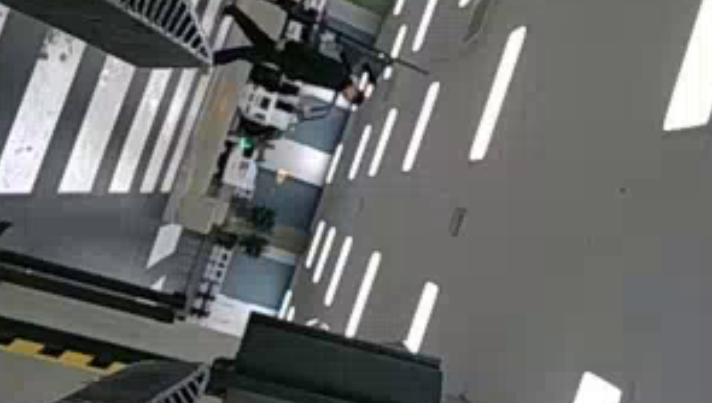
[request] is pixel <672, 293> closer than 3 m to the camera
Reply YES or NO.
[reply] YES
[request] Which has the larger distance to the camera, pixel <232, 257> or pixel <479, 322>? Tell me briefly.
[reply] Pixel <232, 257> is farther.
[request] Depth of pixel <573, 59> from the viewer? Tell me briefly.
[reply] I'd estimate 3.45 m.
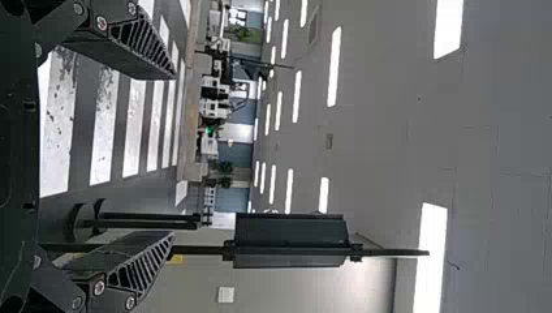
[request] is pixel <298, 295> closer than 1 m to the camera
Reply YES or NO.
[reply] NO
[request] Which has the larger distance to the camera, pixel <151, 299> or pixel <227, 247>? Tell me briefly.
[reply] Pixel <151, 299> is farther.
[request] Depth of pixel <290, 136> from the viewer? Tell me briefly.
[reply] I'd estimate 7.05 m.
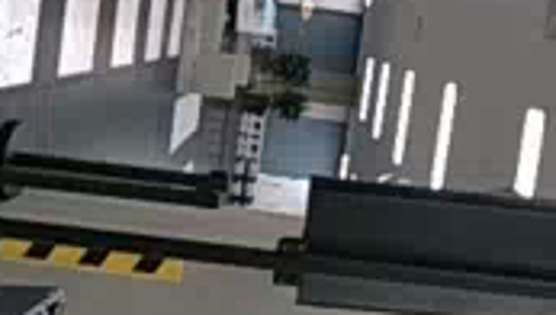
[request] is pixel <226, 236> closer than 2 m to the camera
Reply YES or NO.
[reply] NO
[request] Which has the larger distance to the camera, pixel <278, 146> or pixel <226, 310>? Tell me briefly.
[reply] Pixel <278, 146> is farther.
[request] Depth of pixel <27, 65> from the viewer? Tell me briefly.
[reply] I'd estimate 2.89 m.
